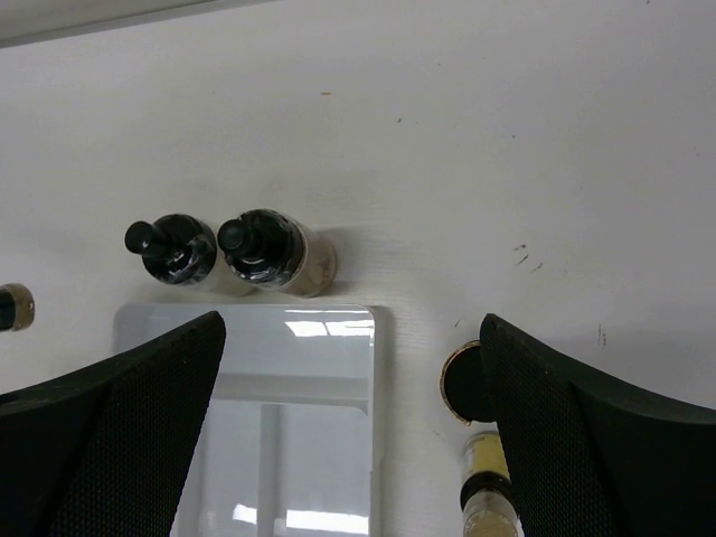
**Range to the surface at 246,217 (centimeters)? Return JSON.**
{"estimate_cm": 33.5}

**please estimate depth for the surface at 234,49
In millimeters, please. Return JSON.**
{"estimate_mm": 497}

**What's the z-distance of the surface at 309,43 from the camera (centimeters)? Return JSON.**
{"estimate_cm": 47.3}

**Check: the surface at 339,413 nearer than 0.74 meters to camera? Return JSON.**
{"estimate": true}

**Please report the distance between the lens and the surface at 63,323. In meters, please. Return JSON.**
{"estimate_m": 0.502}

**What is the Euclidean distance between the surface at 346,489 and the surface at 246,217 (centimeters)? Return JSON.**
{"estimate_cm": 25.4}

